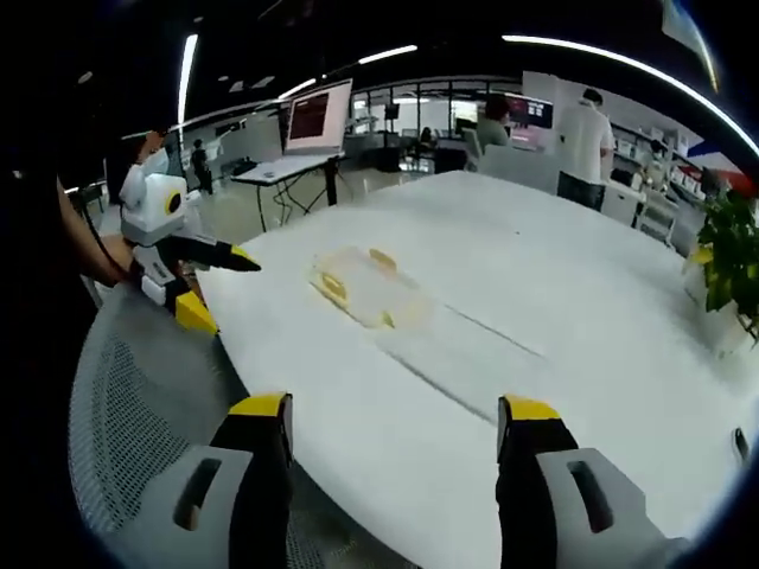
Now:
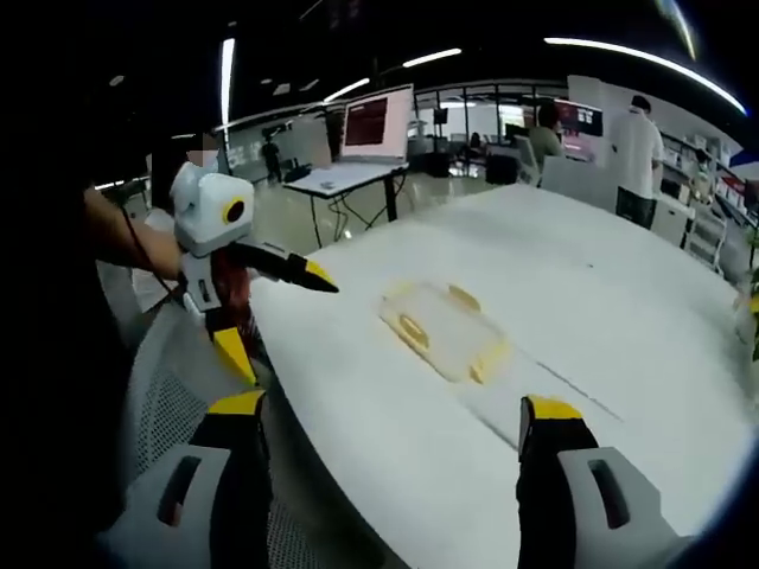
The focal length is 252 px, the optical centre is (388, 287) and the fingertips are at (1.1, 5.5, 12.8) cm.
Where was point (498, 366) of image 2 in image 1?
[412, 314]
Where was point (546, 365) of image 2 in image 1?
[469, 316]
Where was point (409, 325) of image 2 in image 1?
[330, 281]
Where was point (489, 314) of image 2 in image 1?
[407, 273]
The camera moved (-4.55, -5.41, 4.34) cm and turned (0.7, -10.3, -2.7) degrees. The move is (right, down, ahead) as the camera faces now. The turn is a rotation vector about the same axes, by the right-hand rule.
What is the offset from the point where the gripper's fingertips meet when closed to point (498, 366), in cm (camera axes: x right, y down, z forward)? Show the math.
Same point in image 1: (412, 314)
Lens distortion: too large to triangulate
Depth by eye ≈ 27.4 cm
Right of the camera ≈ 13.3 cm
Down from the camera ≈ 9.5 cm
From the fingertips = (right, down, depth) − fingertips = (13.3, 9.5, 27.4) − (1.1, 5.5, 12.8) = (12.2, 4.0, 14.6) cm
Would closing now pinch that exact spot? no
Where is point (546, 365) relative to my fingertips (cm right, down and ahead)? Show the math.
Same point in image 1: (469, 316)
Lens distortion: too large to triangulate
Depth by eye ≈ 25.9 cm
Right of the camera ≈ 19.7 cm
Down from the camera ≈ 9.7 cm
From the fingertips = (right, down, depth) − fingertips = (19.7, 9.7, 25.9) − (1.1, 5.5, 12.8) = (18.6, 4.2, 13.1) cm
Would closing now pinch that exact spot? no
